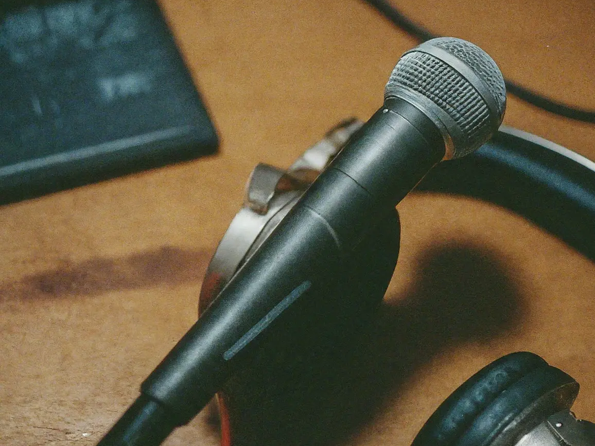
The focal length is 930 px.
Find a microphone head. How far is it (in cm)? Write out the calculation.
Location: (453, 91)
Edge pixels: (410, 50), (493, 133)
Size in pixels = √((493 − 410)² + (133 − 50)²) = 117 px
Physical size ≈ 5.0 cm
Distance = focal length × physical size / size in pixels = 930 × 5.0 / 117 = 39.7 cm
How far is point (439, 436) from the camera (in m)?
0.40
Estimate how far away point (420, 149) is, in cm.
39.4
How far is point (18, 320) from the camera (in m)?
0.49
